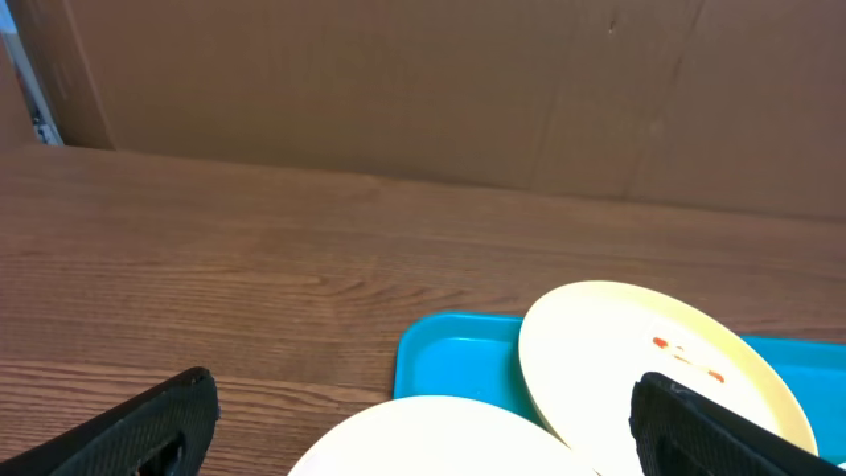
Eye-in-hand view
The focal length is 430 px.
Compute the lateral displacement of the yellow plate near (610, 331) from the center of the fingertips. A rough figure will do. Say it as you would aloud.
Six inches to the right.
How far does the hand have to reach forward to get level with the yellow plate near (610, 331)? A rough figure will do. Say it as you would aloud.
Eight inches.
